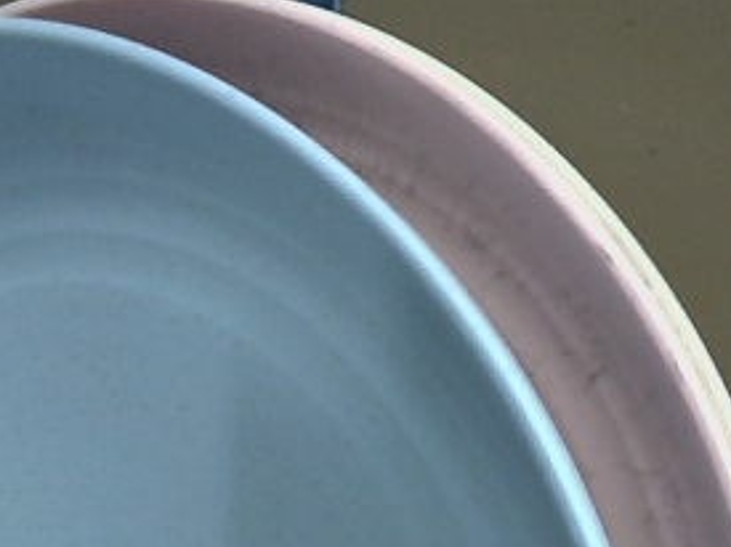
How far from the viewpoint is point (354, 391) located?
17.9 cm

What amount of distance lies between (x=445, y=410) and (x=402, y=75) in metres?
0.058

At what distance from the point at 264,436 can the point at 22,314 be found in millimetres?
48

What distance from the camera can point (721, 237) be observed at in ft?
0.643

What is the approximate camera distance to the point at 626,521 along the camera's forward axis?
18.1 centimetres

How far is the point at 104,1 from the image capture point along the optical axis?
0.774ft

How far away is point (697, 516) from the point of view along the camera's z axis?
0.578 ft

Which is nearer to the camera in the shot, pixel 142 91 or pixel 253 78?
pixel 142 91

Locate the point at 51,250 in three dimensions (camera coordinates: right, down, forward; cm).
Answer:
(-4.9, -0.4, 20.4)

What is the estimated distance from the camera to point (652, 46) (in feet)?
0.663

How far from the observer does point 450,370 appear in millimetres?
168

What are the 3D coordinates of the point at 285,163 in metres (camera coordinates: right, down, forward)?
(-0.011, -0.016, 0.178)

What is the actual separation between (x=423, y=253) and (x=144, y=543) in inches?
2.65

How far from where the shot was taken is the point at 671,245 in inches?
7.90

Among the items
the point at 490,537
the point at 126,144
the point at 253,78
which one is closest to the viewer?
the point at 490,537

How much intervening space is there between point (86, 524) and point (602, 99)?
0.109 meters

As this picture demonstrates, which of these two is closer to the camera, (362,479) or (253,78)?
(362,479)

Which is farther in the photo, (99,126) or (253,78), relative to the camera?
(253,78)

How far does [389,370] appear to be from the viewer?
17.5 centimetres

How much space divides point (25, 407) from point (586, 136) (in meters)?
0.102

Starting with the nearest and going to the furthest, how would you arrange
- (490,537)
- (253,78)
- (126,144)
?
(490,537)
(126,144)
(253,78)

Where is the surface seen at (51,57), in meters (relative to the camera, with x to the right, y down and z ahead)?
(-0.045, -0.031, 0.185)

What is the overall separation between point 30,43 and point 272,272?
0.047 m
